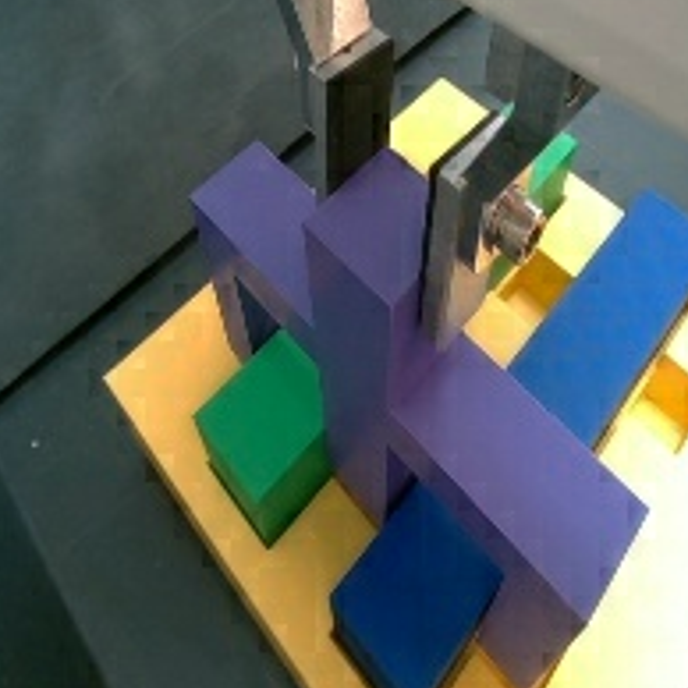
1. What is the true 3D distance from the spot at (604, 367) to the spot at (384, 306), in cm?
12.1
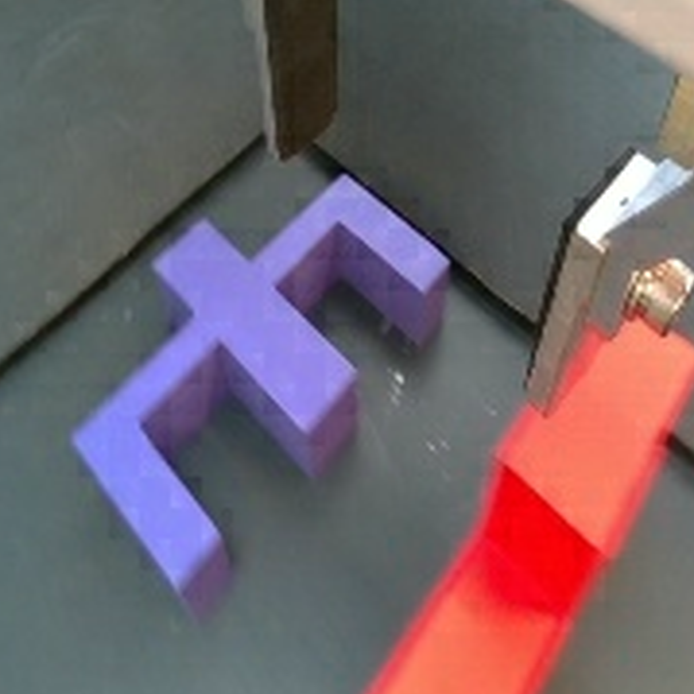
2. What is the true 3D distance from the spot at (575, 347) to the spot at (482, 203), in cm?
18.5
